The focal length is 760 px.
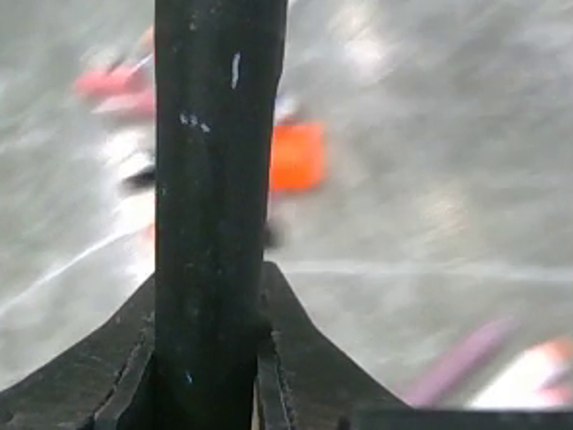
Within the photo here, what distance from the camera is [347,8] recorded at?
1.217 ft

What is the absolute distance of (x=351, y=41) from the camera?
14.42 inches

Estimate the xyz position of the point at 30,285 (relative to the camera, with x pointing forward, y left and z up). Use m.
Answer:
(0.361, 0.124, -0.034)

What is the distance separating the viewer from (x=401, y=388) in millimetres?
325

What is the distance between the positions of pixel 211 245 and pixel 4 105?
0.332 m

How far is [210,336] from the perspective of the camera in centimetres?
9.5

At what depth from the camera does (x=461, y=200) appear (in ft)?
1.116

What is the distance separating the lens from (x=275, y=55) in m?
0.091

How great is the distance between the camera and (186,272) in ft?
0.305

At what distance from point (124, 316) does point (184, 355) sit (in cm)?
2.1

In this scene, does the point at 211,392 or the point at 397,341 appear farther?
the point at 397,341

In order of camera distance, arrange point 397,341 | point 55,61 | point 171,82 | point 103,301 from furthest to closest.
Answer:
point 55,61 → point 103,301 → point 397,341 → point 171,82

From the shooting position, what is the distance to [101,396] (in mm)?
83

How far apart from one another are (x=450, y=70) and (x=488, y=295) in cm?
10.5

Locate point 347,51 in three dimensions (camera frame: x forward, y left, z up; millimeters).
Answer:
(365, -29, 79)

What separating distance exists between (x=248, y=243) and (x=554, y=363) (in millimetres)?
258

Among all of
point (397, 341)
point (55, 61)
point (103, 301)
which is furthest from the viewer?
point (55, 61)

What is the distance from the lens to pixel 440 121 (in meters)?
0.350

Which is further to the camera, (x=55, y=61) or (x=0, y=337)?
(x=55, y=61)

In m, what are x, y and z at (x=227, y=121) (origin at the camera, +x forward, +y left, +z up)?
(0.089, 0.007, 0.011)

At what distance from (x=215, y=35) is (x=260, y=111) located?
0.010m

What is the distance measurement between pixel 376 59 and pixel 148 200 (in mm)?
128
